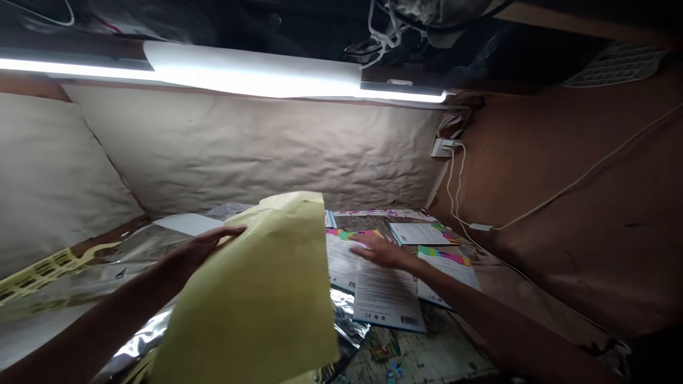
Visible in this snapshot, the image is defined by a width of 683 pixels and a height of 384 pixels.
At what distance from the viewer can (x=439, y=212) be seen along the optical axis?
746 mm

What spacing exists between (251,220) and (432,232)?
2.005 ft

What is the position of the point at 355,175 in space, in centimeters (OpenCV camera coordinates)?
(8.6, -8.5, 66.5)

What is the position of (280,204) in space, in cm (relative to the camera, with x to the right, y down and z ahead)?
(-9.8, 3.2, 30.9)

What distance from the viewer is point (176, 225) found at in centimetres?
56.6

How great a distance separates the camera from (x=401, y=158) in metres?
0.65

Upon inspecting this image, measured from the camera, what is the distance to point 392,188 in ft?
2.44

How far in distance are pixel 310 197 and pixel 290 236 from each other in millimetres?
106

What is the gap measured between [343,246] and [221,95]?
64.1 centimetres

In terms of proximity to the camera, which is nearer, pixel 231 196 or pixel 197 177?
pixel 197 177

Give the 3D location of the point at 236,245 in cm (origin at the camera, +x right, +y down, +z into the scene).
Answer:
(-14.5, 10.5, 24.8)

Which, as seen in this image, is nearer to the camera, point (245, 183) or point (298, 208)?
point (298, 208)

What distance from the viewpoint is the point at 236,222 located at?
0.962 ft

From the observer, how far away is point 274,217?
0.950 ft

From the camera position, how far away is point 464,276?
427 millimetres

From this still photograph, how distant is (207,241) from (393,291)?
1.307 feet

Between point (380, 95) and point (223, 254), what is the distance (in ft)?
1.64

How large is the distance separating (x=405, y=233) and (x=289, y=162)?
0.54 m

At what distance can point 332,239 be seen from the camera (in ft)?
1.73

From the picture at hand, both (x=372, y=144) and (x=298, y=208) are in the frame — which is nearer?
(x=298, y=208)

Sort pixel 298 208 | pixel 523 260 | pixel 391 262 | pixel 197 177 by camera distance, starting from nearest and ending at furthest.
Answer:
pixel 298 208 < pixel 391 262 < pixel 523 260 < pixel 197 177

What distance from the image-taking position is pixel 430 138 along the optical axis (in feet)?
2.06

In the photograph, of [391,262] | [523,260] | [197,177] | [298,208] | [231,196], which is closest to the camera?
[298,208]
